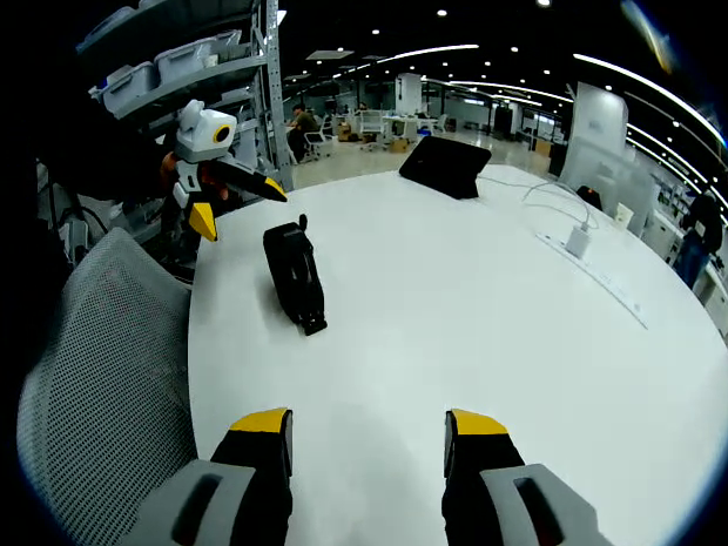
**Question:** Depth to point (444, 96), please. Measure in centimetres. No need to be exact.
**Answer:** Somewhere near 459 centimetres.

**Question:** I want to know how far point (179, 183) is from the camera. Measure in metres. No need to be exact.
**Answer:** It's 0.23 metres away.

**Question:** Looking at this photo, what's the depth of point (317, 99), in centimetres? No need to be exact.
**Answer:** 469 centimetres.

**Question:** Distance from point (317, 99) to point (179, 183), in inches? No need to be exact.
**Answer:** Close to 237 inches.

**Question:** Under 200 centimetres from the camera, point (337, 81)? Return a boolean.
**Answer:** false

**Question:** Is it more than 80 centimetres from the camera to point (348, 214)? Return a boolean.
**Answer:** false

